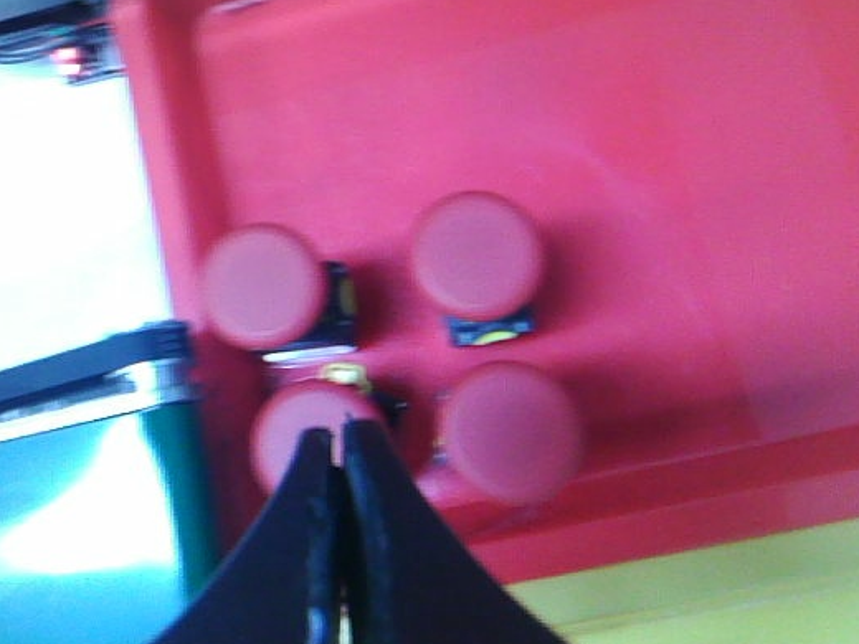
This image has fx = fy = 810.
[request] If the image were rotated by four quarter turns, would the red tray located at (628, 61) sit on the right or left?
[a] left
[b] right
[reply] [b] right
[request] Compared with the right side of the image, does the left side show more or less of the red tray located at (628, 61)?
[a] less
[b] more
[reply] [a] less
